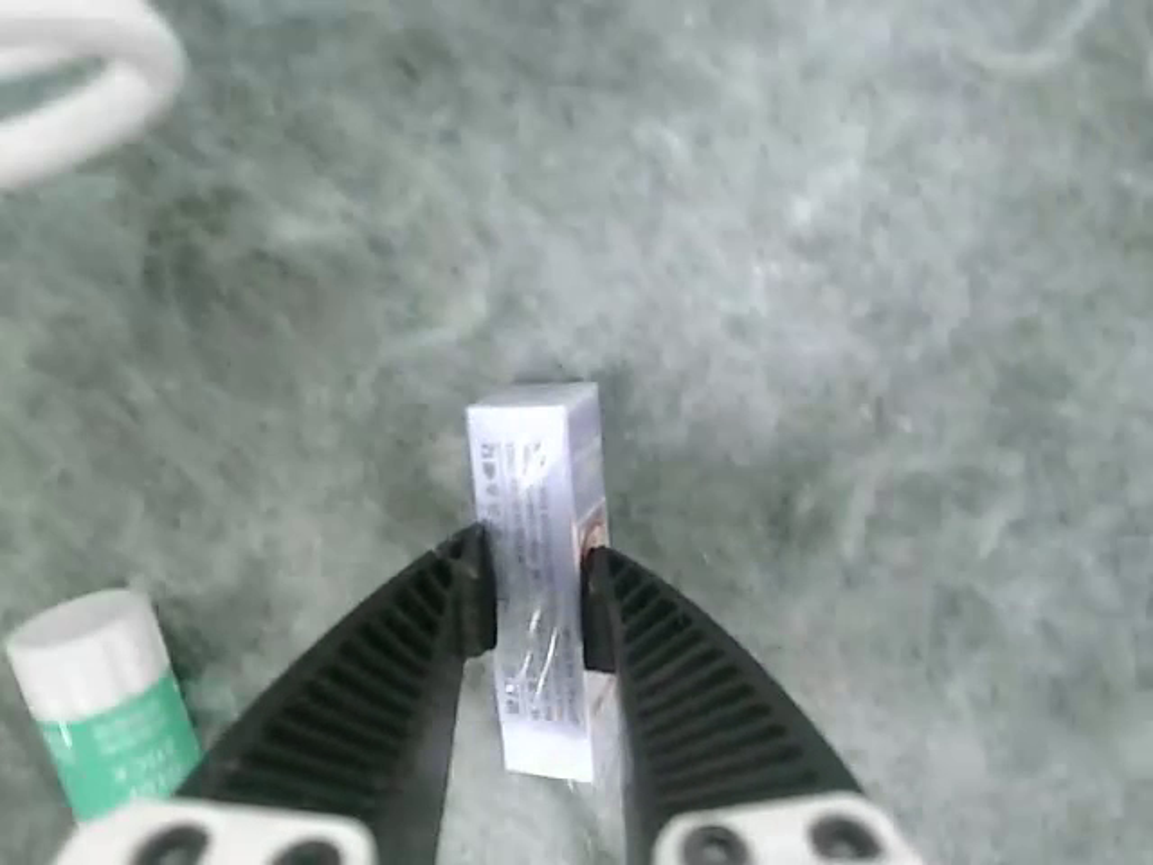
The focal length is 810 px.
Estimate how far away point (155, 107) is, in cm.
11.9
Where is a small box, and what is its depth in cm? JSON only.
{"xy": [530, 449], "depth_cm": 11.4}
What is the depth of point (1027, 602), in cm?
14.0
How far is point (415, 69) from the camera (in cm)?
11.9
